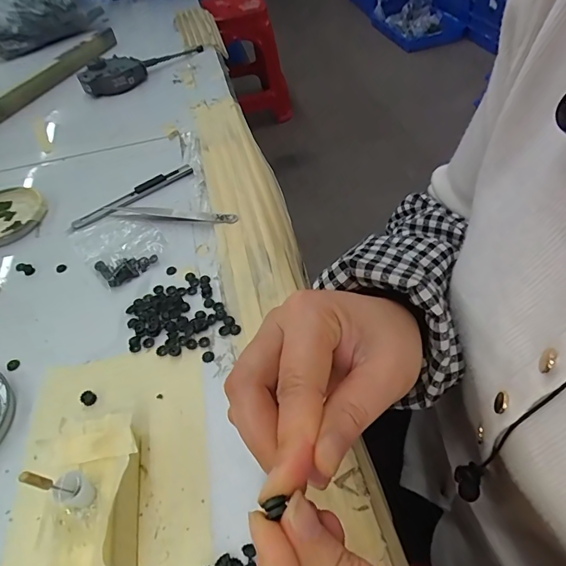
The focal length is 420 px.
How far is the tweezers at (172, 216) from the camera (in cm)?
38.0
